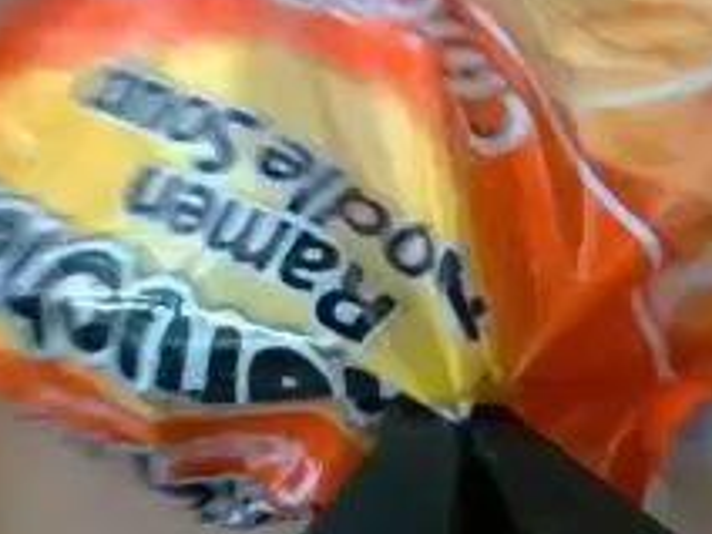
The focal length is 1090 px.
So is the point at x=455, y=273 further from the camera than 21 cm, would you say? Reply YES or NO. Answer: NO
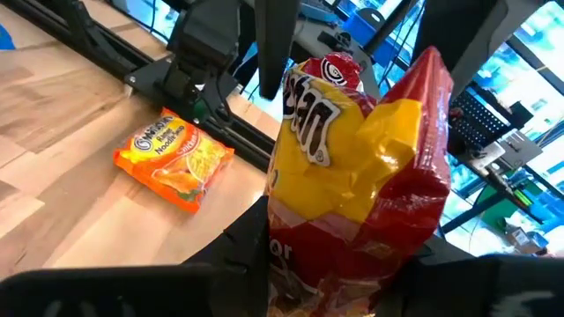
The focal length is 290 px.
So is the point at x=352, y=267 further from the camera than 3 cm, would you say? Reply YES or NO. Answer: YES
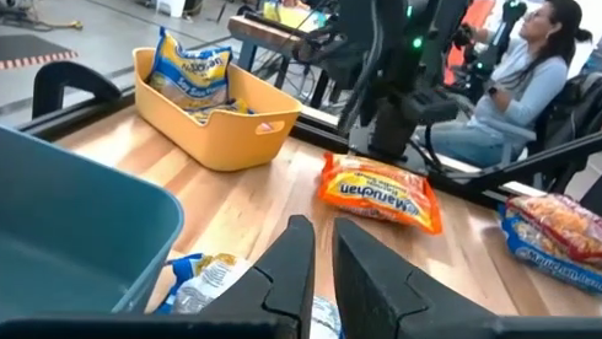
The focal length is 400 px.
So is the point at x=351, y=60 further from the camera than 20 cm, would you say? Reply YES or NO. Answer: YES
